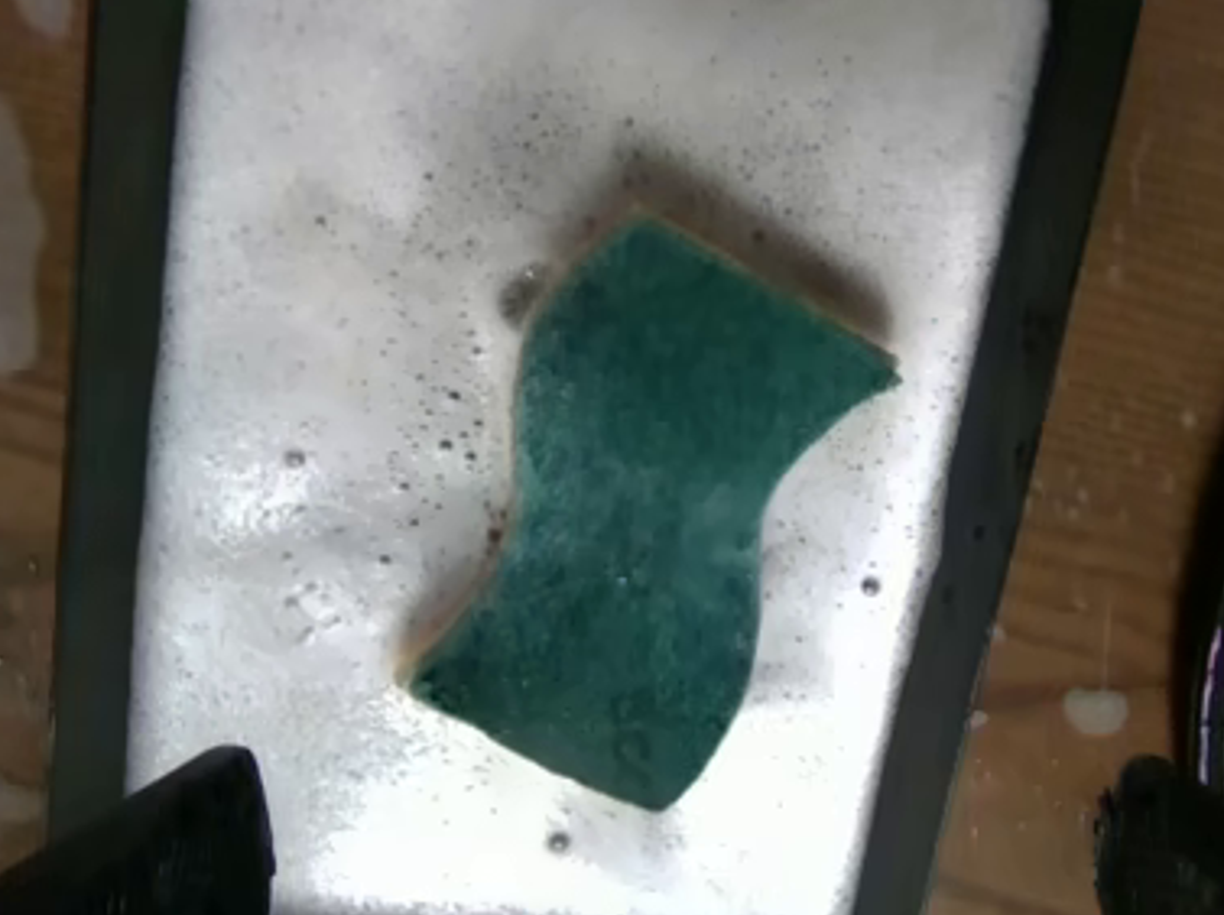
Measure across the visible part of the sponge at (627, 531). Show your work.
Actual size: about 11.4 cm
Edge pixels: (520, 752), (751, 276)
Apparent size = sqrt((751 - 520)^2 + (752 - 276)^2) = 529 px
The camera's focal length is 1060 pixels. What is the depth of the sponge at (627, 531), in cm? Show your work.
Distance from the camera = focal length * actual size / apparent size = 1060 * 11.4 / 529 = 22.8 cm
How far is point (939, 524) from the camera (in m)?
0.246
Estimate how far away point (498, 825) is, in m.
0.249
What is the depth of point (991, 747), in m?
0.275
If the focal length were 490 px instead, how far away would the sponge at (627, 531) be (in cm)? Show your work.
Distance from the camera = focal length * actual size / apparent size = 490 * 11.4 / 529 = 10.6 cm
